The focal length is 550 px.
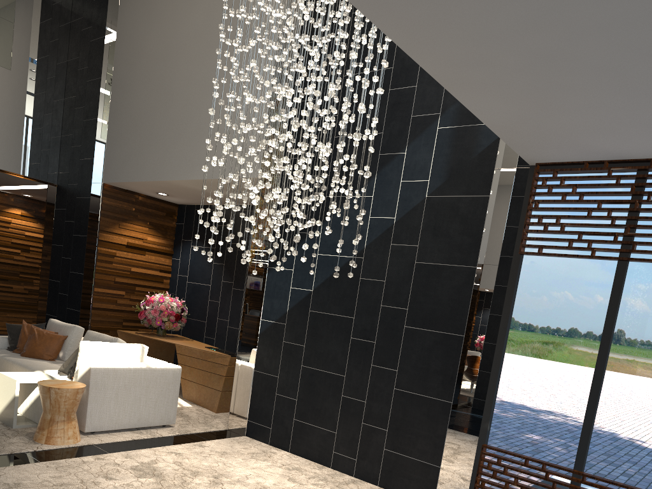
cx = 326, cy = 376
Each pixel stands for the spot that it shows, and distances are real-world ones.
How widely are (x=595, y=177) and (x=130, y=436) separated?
14.9 feet

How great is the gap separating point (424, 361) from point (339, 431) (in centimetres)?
113

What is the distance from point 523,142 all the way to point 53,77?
7780 millimetres

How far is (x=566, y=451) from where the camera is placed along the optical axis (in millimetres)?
3992

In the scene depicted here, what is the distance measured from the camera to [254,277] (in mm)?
5964

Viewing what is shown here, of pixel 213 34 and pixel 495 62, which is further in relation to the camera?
pixel 213 34

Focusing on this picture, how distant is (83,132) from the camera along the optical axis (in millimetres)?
8145

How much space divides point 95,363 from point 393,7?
13.5ft

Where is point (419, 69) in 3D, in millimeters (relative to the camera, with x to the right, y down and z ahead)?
(800, -2637, 4710)

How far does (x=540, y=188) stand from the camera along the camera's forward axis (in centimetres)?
402

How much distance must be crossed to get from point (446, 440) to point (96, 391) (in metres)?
3.25

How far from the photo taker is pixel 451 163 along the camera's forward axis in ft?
14.9

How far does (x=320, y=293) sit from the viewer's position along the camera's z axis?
5396 mm

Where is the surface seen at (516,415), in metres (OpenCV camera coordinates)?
(1.46, 0.30, 4.21)

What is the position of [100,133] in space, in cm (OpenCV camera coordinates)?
(-322, -348, 785)

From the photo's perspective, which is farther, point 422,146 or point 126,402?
point 126,402

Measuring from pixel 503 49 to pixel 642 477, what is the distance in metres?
2.81

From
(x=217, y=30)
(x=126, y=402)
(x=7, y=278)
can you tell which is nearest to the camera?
(x=126, y=402)

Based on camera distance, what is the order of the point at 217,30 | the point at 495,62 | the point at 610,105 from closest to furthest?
1. the point at 495,62
2. the point at 610,105
3. the point at 217,30

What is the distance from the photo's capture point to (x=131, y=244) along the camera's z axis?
833cm

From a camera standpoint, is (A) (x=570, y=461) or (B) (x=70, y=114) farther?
(B) (x=70, y=114)

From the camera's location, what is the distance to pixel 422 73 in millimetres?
4689

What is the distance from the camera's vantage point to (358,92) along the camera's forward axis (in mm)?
5099
